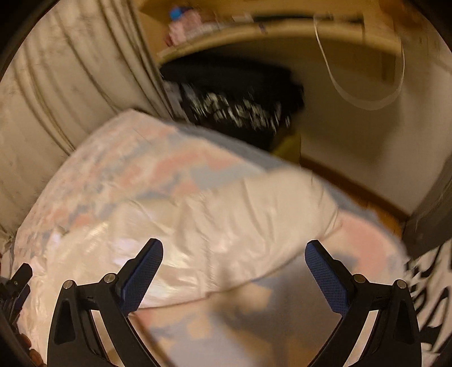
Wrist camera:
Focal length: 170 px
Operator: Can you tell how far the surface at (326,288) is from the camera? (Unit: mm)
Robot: 74 mm
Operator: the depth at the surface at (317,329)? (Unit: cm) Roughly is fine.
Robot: 15 cm
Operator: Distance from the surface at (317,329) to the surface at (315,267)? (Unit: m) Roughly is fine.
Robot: 0.16 m
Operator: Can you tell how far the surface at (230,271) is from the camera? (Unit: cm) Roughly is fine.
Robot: 22 cm
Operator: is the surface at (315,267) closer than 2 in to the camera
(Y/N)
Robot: N
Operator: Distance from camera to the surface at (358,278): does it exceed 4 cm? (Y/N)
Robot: Y
